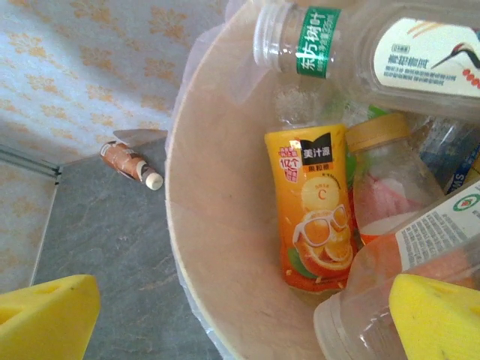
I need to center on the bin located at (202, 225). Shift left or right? Left.
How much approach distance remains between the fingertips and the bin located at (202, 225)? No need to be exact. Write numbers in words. Eighty-four millimetres.
